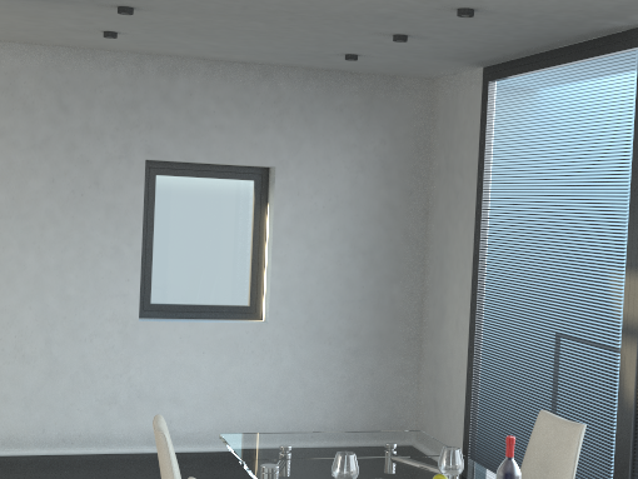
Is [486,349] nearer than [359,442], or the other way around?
[359,442]

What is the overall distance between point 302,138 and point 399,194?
83 centimetres

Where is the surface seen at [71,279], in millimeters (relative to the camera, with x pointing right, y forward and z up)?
(-1642, 7465, -267)

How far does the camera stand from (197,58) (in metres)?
7.57

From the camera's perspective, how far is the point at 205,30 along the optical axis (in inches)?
249

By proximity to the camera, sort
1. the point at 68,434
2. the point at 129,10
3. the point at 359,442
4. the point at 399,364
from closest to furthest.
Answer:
the point at 359,442
the point at 129,10
the point at 68,434
the point at 399,364

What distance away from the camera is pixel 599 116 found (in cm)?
575

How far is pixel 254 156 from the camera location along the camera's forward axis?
7.76 m

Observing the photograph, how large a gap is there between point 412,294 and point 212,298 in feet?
4.77

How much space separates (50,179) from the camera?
7403 mm

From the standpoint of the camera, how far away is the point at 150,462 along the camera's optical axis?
7363mm

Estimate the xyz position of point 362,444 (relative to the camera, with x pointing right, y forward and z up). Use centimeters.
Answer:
(19, 472, -88)

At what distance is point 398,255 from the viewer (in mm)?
8064

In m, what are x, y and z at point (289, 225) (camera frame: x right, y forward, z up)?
(-0.21, 7.84, 0.10)

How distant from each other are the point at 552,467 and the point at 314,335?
3.79 m

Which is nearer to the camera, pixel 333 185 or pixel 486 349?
pixel 486 349

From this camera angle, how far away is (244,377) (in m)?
7.80

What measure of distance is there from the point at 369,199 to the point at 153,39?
2.04 m

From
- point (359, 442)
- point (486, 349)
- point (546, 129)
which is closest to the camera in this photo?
point (359, 442)

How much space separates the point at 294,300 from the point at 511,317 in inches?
71.0

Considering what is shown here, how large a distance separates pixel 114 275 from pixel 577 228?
3.22 metres

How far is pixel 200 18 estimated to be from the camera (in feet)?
19.3

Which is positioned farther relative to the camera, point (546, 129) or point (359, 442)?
point (546, 129)
